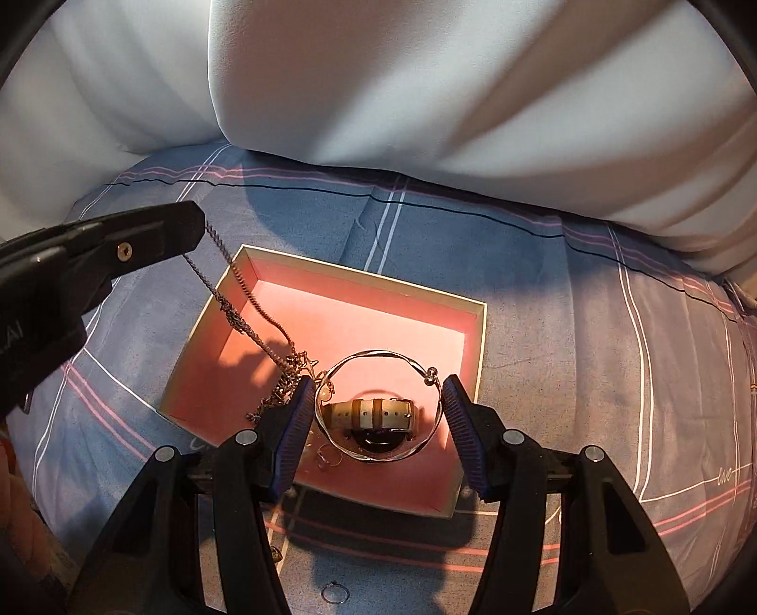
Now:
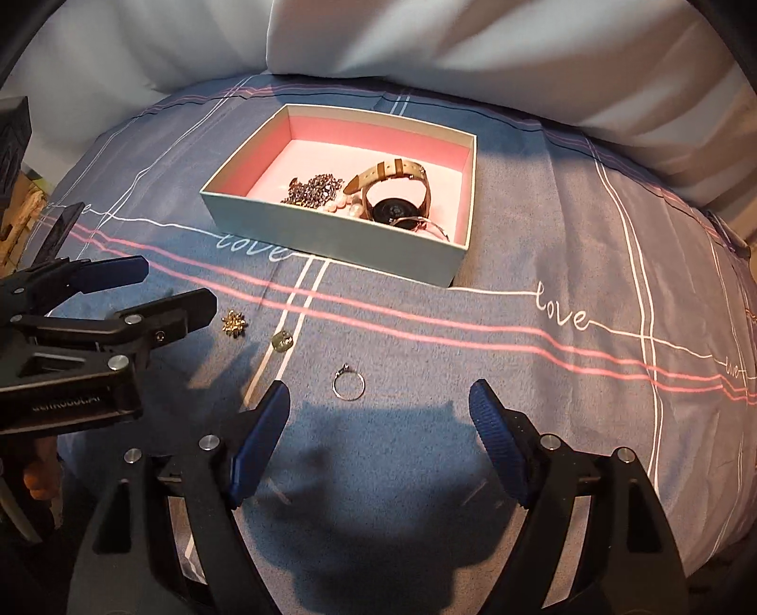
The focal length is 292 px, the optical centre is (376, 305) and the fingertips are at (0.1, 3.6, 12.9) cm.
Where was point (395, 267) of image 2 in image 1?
[379, 500]
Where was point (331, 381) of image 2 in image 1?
[319, 591]
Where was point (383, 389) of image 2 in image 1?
[365, 596]
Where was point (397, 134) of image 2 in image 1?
[386, 296]
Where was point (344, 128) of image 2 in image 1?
[320, 281]
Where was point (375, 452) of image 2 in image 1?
out of view
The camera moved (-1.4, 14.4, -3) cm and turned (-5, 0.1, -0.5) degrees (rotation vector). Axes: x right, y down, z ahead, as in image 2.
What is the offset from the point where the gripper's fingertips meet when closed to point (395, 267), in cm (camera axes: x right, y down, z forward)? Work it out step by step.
In image 1: (379, 500)
Lens distortion: too large to triangulate
Depth by eye ≈ 20.7 cm
Right of the camera = (x − centre x) × depth ÷ focal length = (395 − 376) × 20.7 ÷ 292 = 1.3 cm
Down from the camera = (y − centre y) × depth ÷ focal length = (267 − 305) × 20.7 ÷ 292 = -2.7 cm
Offset = (right, down, depth) − fingertips = (1.3, -2.7, 20.7) − (0.1, 3.6, 12.9) = (1.2, -6.3, 7.8) cm
Between the fingers? no
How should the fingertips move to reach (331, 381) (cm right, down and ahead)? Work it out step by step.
In image 1: (319, 591)
Lens distortion: too large to triangulate
Depth by eye ≈ 17.5 cm
Right of the camera ≈ -2.8 cm
Down from the camera ≈ 4.7 cm
Offset = (right, down, depth) − fingertips = (-2.8, 4.7, 17.5) − (0.1, 3.6, 12.9) = (-2.9, 1.1, 4.6) cm
Between the fingers? no
